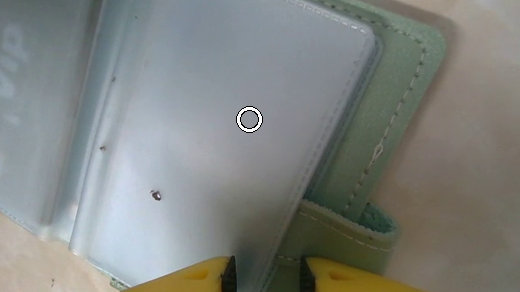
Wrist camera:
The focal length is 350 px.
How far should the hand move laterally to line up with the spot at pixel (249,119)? left by 0.2 in
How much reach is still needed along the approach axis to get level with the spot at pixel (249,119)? about 0.4 in
